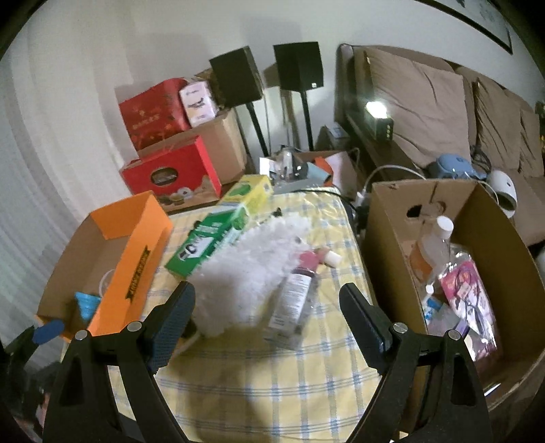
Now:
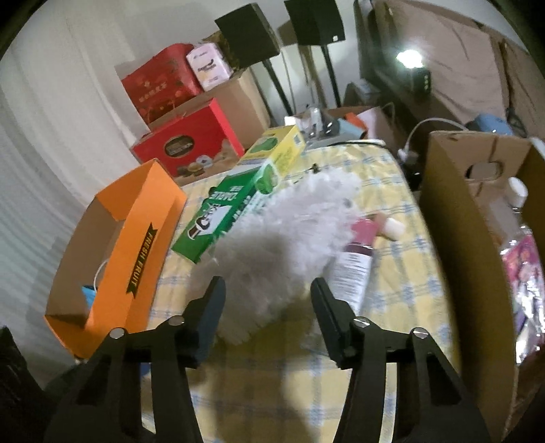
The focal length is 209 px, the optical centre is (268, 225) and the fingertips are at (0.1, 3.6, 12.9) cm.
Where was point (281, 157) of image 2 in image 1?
[253, 201]
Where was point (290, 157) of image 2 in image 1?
[260, 201]
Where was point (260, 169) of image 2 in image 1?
[236, 211]
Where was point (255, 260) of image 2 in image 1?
[230, 277]
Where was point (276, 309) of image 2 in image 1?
[243, 312]
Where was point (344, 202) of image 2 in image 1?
[295, 239]
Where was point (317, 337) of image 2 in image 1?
[273, 332]
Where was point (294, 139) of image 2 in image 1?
[264, 187]
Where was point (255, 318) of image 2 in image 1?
[229, 318]
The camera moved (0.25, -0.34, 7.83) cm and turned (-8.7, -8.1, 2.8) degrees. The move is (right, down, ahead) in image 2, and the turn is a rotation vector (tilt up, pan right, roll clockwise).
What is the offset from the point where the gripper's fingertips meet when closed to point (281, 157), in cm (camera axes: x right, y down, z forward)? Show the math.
Match in image 1: (253, 201)
Lens distortion: too large to triangulate
Depth by eye: about 26.9 cm
Right of the camera: about 1.8 cm
Down from the camera: about -9.1 cm
Offset = (right, down, depth) - fingertips = (1.8, -9.1, 26.9) - (0.1, 3.6, 12.9) = (1.7, -12.7, 14.0) cm
If I closed now, would that point be between the fingertips? no
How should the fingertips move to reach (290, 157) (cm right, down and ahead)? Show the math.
Match in image 1: (260, 201)
Lens distortion: too large to triangulate
Depth by eye: about 28.3 cm
Right of the camera: about 3.2 cm
Down from the camera: about -9.7 cm
Offset = (right, down, depth) - fingertips = (3.2, -9.7, 28.3) - (0.1, 3.6, 12.9) = (3.1, -13.3, 15.4) cm
If I closed now, would that point be between the fingertips? no
